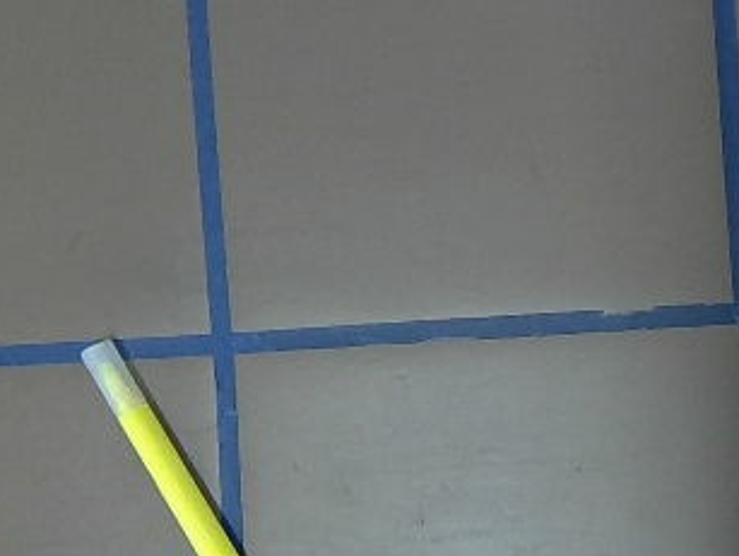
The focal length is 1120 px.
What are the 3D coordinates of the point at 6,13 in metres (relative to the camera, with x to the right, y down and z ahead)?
(-0.172, -0.126, 0.566)

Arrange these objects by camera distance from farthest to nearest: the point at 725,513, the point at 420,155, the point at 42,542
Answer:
the point at 42,542, the point at 420,155, the point at 725,513

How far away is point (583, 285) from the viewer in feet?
1.613

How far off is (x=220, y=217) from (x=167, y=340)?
0.063 m

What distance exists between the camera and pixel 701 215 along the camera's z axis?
0.479 meters

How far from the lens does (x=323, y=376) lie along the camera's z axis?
0.520 meters

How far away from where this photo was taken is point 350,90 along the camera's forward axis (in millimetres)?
522

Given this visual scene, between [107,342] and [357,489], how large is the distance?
0.135m

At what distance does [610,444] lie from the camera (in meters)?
0.486

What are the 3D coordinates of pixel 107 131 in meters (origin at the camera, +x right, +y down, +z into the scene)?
(-0.122, -0.069, 0.551)

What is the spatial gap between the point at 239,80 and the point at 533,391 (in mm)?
199

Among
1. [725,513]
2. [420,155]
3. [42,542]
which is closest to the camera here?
[725,513]

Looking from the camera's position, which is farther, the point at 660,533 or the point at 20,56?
the point at 20,56

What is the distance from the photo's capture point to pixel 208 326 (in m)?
0.535

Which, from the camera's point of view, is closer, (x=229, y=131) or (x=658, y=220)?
(x=658, y=220)

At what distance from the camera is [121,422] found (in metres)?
0.532

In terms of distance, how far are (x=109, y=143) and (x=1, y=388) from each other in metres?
0.129

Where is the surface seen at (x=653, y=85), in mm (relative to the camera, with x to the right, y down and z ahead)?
(125, -86, 486)

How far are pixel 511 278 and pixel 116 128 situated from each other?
20.1cm

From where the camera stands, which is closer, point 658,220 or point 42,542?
point 658,220

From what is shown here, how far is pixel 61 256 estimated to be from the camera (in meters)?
0.554

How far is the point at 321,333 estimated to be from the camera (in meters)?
0.521

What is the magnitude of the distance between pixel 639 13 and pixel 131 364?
0.935ft
